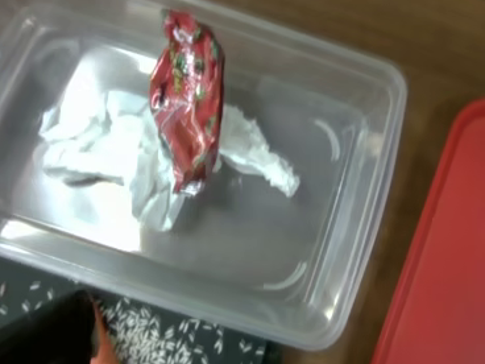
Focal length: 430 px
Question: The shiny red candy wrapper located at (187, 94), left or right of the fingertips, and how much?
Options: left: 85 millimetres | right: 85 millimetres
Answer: left: 85 millimetres

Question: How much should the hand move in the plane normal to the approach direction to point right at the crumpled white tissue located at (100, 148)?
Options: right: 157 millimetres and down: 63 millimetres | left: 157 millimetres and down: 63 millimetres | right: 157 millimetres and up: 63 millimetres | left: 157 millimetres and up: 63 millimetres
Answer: left: 157 millimetres and down: 63 millimetres

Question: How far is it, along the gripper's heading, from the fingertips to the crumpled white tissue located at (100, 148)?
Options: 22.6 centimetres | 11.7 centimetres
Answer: 22.6 centimetres

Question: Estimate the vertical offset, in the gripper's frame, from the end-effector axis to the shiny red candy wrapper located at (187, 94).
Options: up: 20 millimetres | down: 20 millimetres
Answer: down: 20 millimetres

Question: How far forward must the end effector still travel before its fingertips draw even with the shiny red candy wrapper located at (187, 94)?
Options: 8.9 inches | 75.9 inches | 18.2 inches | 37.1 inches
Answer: 8.9 inches

